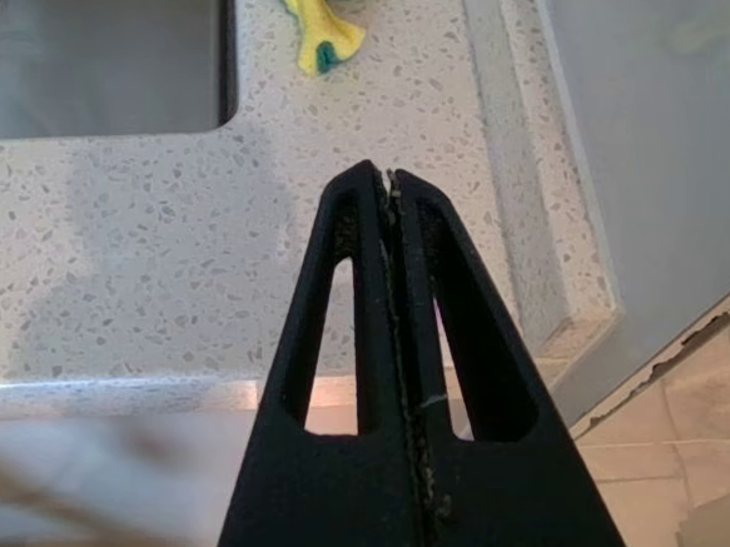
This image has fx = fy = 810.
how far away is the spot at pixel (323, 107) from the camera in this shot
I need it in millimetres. 334 mm
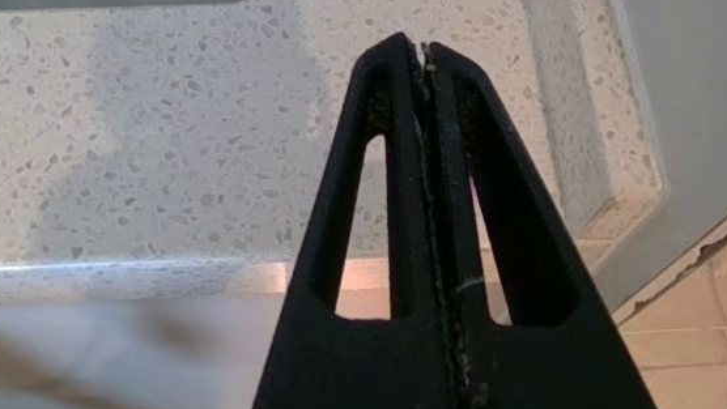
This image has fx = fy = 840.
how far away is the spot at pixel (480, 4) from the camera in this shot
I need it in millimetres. 329 mm
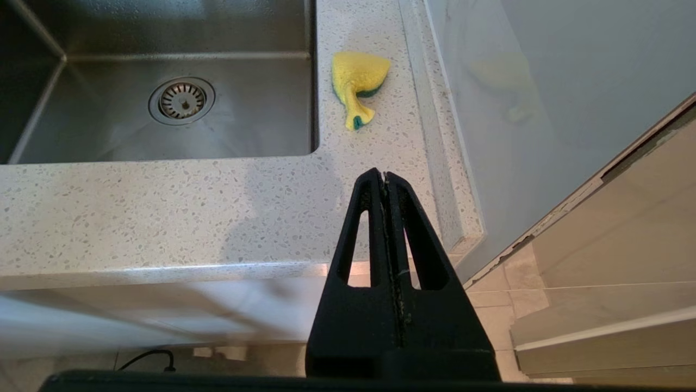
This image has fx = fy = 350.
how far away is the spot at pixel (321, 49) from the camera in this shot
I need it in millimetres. 398 mm
